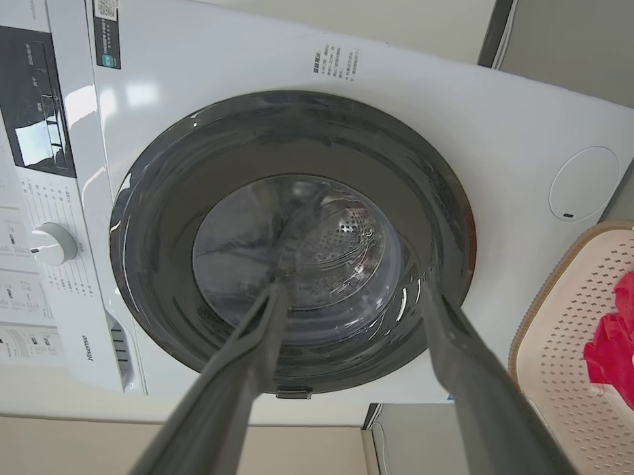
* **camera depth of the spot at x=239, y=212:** 50.6 centimeters
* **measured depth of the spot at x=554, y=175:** 47.8 centimeters
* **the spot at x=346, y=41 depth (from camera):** 40.0 centimeters
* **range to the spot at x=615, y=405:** 43.3 centimeters
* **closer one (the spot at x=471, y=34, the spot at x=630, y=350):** the spot at x=630, y=350
